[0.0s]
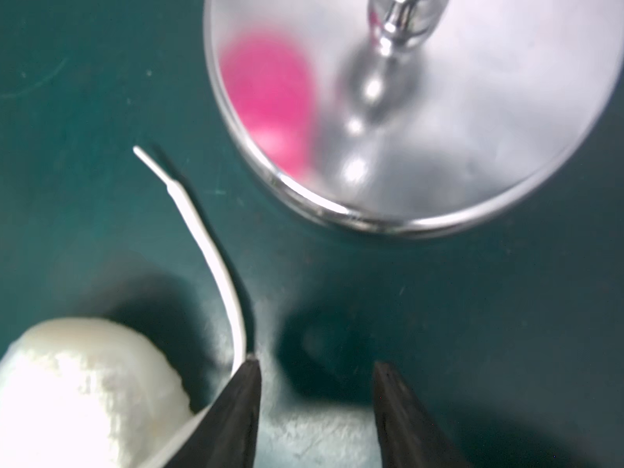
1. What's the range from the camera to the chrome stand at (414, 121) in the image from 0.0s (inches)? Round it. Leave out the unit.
4
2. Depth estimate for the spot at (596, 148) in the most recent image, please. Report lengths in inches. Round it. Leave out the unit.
4
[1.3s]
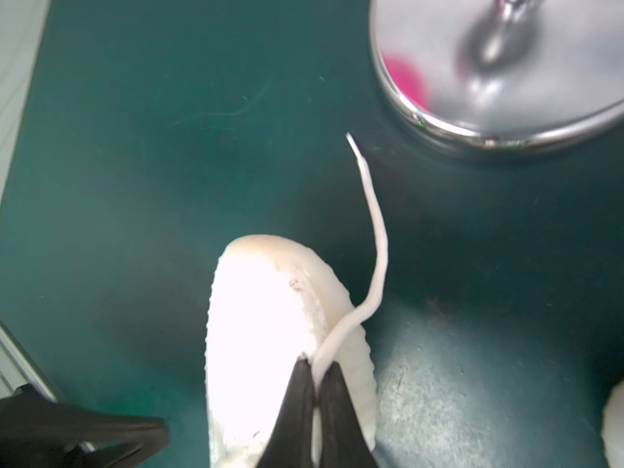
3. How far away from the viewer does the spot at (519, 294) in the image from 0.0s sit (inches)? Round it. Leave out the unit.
4
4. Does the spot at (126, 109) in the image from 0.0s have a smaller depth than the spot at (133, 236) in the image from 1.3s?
yes
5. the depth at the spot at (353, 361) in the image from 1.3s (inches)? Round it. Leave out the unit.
4
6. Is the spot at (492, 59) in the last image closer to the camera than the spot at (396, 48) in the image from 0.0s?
no
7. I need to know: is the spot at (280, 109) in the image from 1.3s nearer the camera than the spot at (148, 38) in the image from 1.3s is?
yes
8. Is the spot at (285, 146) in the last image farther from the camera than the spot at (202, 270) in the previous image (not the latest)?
yes
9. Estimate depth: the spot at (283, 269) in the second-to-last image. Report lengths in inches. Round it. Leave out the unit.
5
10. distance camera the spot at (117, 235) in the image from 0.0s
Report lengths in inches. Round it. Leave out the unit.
5
